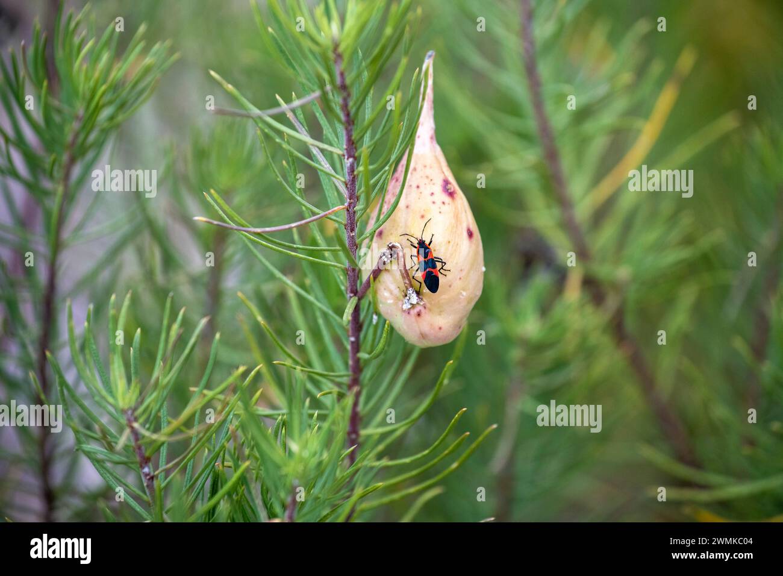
**Question:** Need the bigger of the red and black insect at x=427, y=262 and the pale seed pod at x=447, y=242.
**Answer:** pale seed pod

**Question:** Before the grasp: does the pale seed pod at x=447, y=242 fit within a 8.9 millimetres grip aperture? Answer yes or no.
**Answer:** no

**Question:** Estimate the camera's range to the brown stem at x=352, y=250. I need it in millimeters. Just the number.
**Answer:** 190

